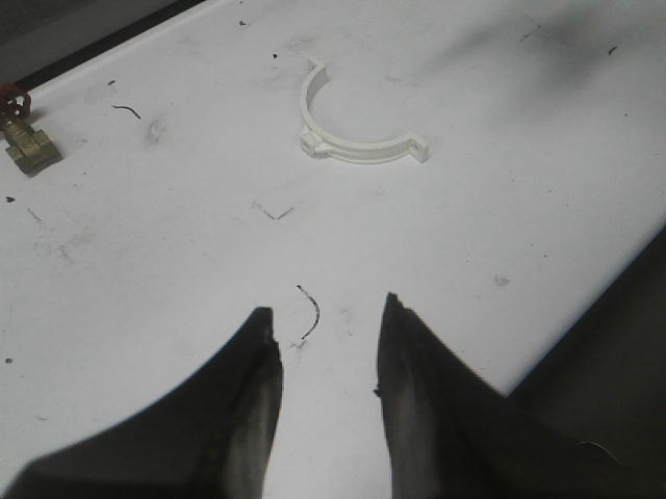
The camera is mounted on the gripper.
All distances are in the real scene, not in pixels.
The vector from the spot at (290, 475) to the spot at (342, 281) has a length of 13.4 centimetres.
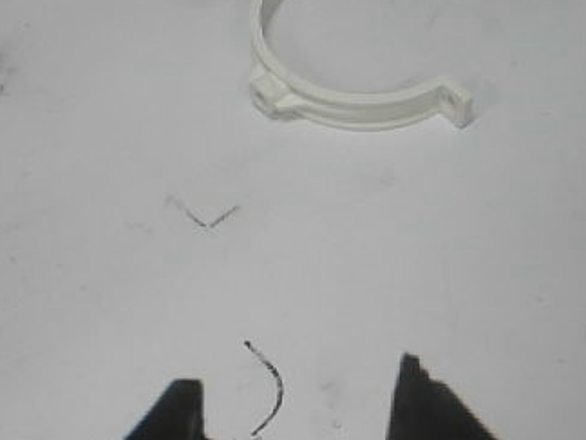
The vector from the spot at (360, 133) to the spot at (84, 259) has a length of 14.6 centimetres.
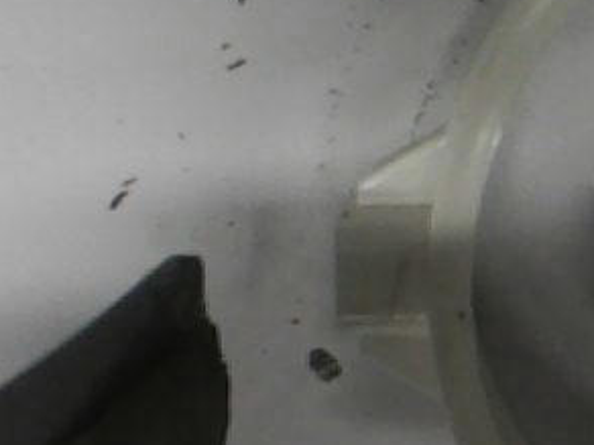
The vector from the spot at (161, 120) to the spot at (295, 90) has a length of 2.0 centimetres.
